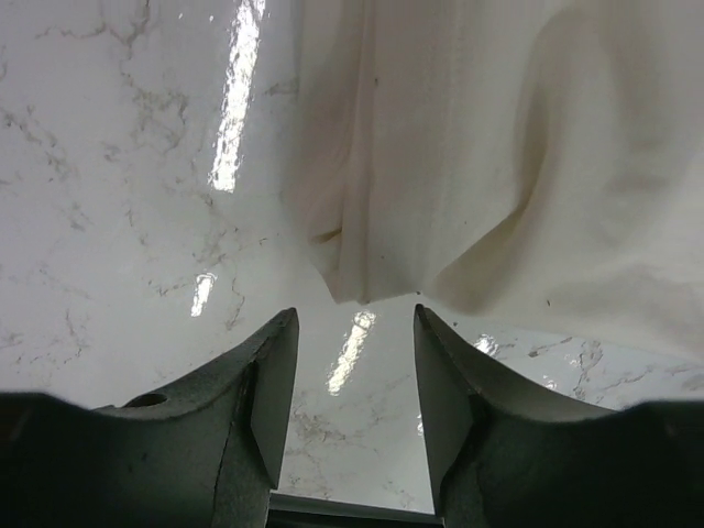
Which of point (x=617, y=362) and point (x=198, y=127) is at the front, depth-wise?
point (x=198, y=127)
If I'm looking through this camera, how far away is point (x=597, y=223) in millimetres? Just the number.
136
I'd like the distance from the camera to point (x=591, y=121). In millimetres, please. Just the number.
124
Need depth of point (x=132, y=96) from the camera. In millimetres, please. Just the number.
133
